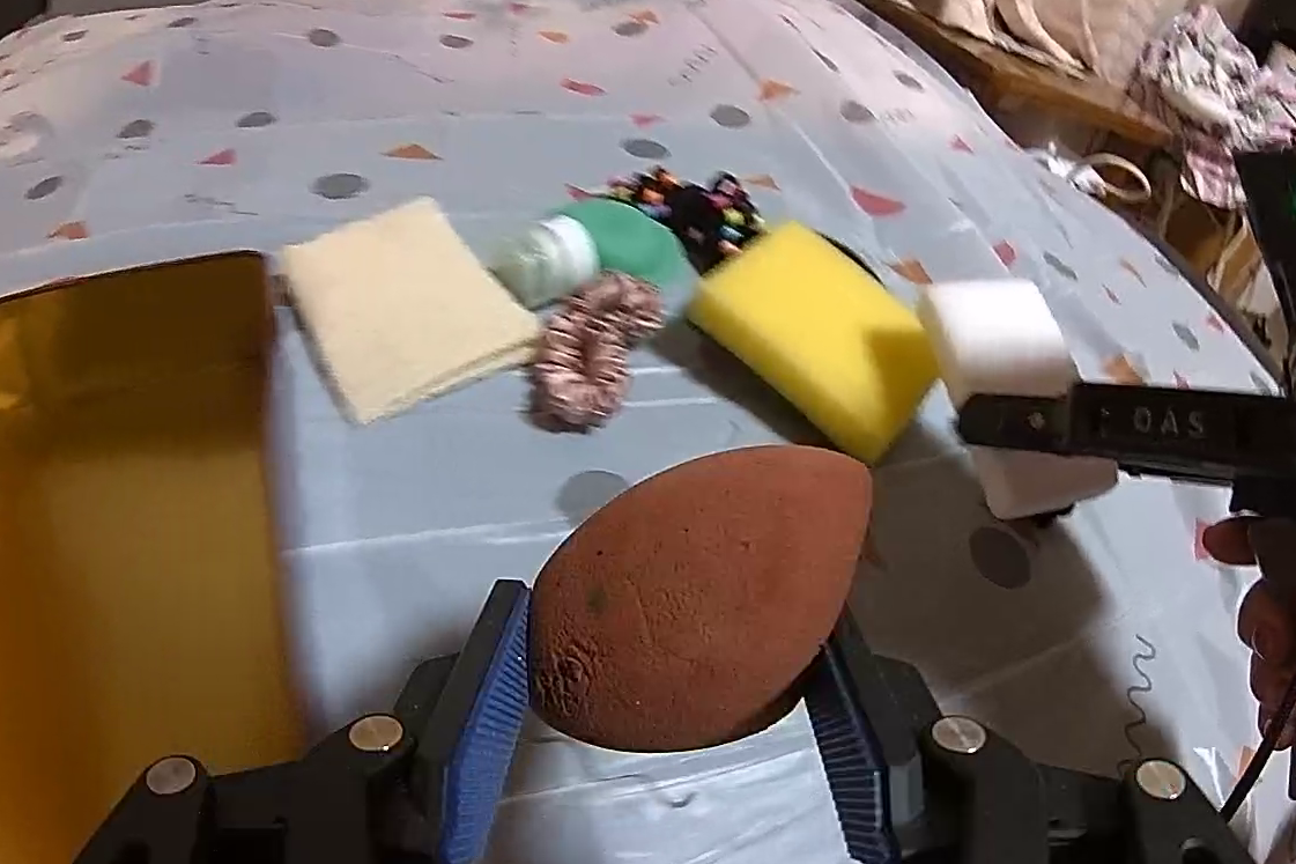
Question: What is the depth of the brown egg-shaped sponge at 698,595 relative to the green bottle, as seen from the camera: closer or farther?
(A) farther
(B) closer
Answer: B

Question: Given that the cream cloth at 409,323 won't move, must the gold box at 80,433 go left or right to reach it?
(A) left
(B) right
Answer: B

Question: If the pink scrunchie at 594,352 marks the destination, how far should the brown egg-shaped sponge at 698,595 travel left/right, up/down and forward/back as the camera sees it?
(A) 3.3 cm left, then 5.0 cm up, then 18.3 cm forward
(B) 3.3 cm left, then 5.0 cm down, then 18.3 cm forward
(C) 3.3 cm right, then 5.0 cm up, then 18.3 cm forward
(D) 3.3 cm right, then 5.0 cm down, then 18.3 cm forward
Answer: A

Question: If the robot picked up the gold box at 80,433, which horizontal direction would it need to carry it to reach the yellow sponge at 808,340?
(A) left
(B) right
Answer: B

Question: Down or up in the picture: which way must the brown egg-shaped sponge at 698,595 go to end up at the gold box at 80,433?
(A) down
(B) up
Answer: B

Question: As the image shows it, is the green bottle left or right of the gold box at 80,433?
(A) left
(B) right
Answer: B

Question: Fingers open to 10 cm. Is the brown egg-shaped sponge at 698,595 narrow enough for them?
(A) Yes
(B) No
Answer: A

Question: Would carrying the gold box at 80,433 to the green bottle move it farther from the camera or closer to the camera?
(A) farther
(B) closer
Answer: A

